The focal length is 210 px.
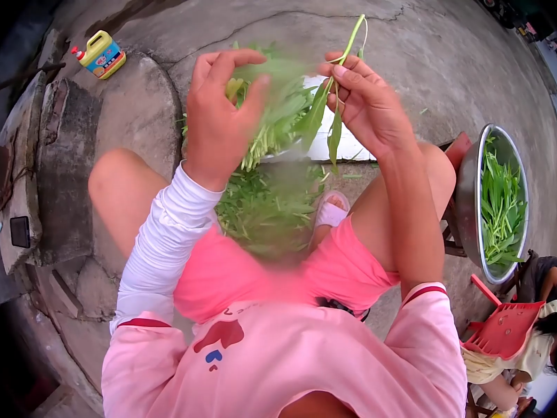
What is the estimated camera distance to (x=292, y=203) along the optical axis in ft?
2.055

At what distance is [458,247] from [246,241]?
654mm

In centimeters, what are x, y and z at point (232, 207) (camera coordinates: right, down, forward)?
(-13.6, -0.4, 61.5)

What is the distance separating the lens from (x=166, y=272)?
218mm

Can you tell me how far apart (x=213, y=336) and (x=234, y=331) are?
0.089 ft

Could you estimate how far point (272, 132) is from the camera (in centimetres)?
49.9

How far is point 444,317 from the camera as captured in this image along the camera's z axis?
18.0 centimetres

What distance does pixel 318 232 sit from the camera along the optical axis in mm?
631

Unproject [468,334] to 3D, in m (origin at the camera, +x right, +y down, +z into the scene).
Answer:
(0.987, 0.654, 0.616)

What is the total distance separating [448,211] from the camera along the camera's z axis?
1.390 ft

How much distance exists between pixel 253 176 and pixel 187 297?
0.391 meters

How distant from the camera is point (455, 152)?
37.9cm

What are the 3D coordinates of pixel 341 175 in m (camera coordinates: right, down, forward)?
(0.198, -0.106, 0.647)

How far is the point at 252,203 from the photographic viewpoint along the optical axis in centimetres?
61.5

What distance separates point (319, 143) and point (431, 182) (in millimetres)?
405

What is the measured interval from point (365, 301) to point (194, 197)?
0.358 meters

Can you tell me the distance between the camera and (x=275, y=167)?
631 millimetres
